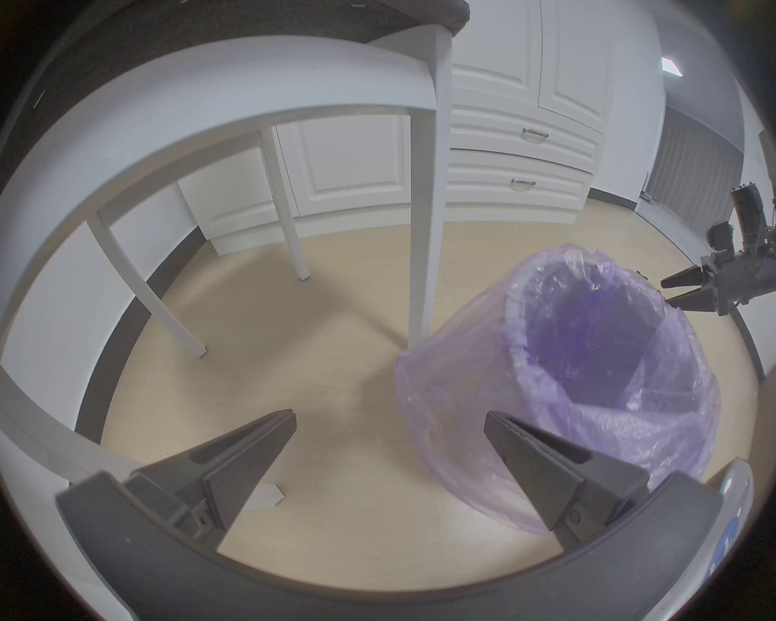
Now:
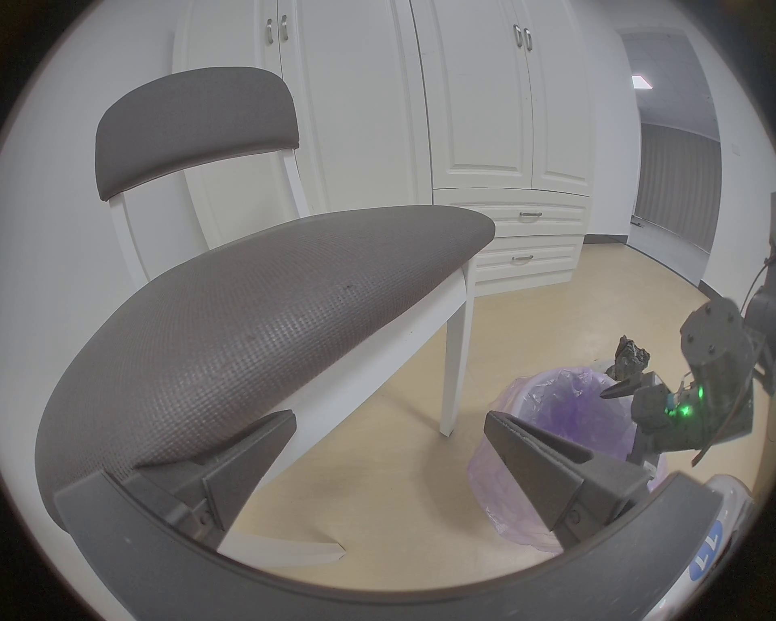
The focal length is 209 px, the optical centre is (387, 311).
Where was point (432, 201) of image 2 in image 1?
[419, 100]
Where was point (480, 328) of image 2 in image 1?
[468, 249]
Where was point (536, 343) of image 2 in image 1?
hidden
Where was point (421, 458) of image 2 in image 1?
[379, 383]
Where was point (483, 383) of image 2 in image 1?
[467, 304]
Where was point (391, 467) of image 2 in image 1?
[341, 391]
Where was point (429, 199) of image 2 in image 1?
[416, 96]
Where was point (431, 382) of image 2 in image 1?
[403, 298]
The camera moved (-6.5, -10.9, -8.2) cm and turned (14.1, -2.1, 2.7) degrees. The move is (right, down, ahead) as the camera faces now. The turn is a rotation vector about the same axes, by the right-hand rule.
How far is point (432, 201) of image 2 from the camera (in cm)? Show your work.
Same point in image 1: (419, 100)
Lens distortion: too large to triangulate
Depth ≈ 62.1 cm
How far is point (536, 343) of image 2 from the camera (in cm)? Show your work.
Same point in image 1: hidden, so can't triangulate
Depth ≈ 60.3 cm
